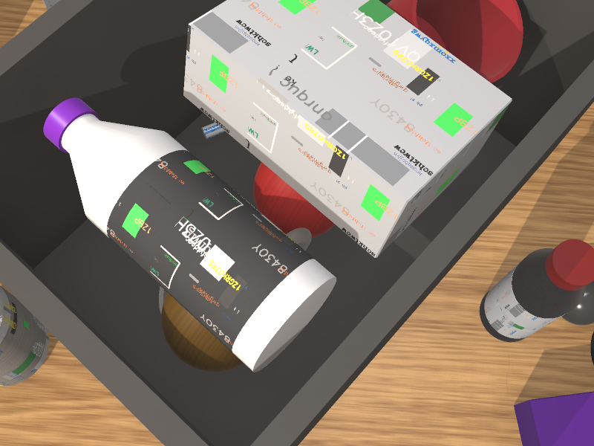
Compute the norm of the vector from the spot at pixel [274, 399] to the bottle at [191, 233].
about 229 millimeters

What depth would a depth sensor at the camera report for the box at [342, 105]?
about 394 millimeters

Out of the spot at pixel [333, 299] and the bottle at [191, 233], which is closer in?
the bottle at [191, 233]

I'd like the distance from the camera to the spot at pixel [274, 399].
about 562 millimeters

Could you work out the distance between the box at [342, 105] and the spot at pixel [569, 441]?
about 303 millimeters

